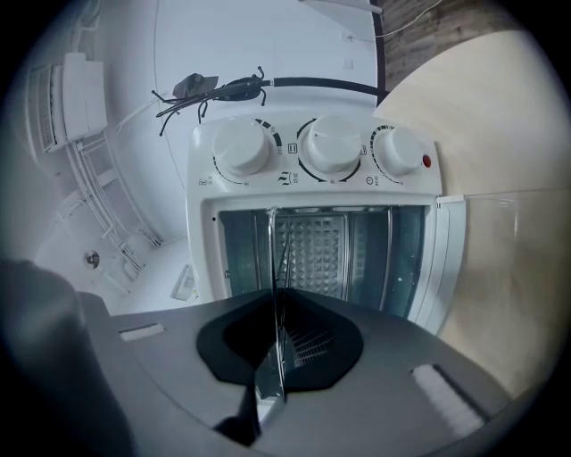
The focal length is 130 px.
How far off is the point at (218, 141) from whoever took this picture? 7.5 cm
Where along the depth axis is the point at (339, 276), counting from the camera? 34.5 cm
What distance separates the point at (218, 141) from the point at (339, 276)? 38.3 cm
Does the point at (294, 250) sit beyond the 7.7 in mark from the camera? Yes
